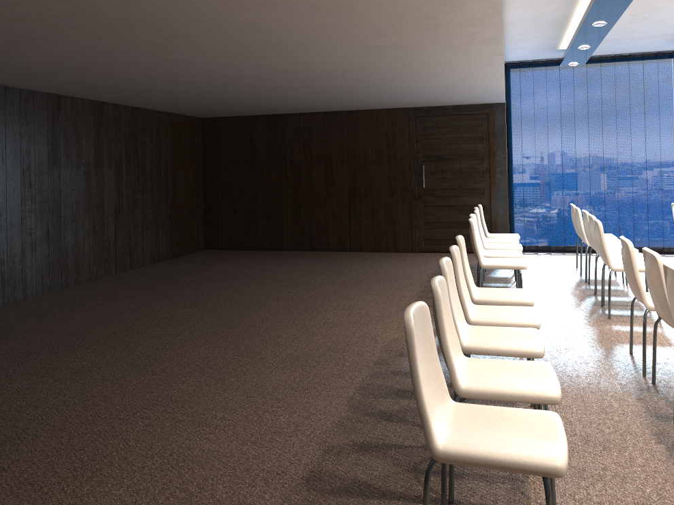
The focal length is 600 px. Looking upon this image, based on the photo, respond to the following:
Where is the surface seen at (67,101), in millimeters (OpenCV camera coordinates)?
(-3485, -1939, 7524)

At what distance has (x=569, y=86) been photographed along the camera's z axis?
9.36 m

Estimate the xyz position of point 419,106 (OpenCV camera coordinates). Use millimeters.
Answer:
(1390, -2435, 9810)

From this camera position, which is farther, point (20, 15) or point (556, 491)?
point (20, 15)

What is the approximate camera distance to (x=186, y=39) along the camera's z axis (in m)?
4.44

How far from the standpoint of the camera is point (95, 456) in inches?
126

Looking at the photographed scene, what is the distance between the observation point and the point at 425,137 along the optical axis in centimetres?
989

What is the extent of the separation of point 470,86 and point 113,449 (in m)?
5.94

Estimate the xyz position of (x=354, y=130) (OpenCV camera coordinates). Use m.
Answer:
(0.31, -2.11, 10.17)

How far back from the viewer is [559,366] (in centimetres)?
438

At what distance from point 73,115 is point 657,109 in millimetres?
8576

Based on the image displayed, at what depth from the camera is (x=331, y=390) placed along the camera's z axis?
4.04 meters

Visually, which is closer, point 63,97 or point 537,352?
point 537,352

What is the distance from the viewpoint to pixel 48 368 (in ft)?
15.1

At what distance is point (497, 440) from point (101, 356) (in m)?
3.58

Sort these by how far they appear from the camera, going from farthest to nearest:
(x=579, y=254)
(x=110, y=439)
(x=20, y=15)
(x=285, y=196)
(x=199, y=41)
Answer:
(x=285, y=196) → (x=579, y=254) → (x=199, y=41) → (x=20, y=15) → (x=110, y=439)

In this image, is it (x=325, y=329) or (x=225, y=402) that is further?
(x=325, y=329)

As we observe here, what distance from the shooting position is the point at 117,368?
4.58 metres

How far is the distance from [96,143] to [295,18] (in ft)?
17.1

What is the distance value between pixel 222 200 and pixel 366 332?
634 centimetres

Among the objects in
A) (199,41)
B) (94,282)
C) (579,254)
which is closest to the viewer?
(199,41)

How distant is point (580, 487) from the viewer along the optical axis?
2815 mm

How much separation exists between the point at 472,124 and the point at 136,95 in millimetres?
5287
